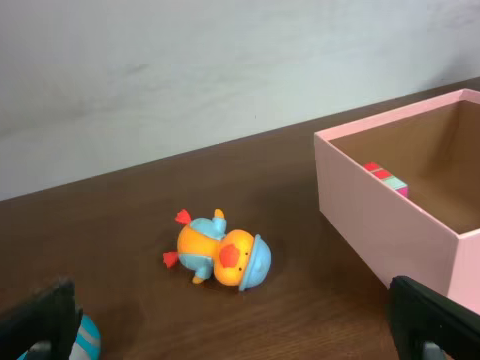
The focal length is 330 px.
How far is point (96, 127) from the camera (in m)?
0.57
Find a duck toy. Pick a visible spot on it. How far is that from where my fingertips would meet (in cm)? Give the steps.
Where the fingertips would meet: pixel (233, 295), depth ~ 9.5 cm
Duck toy: pixel (229, 255), depth ~ 29.1 cm
Forward = object depth - fingertip depth = 29.1 - 9.5 = 19.6 cm
Right of the fingertips ~ -0.5 cm
Down from the fingertips ~ 3.3 cm
Total distance = sqrt(forward**2 + right**2 + down**2) = sqrt(19.6**2 + (-0.5)**2 + 3.3**2) = 19.9 cm
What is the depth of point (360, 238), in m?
0.30
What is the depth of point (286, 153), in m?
0.54
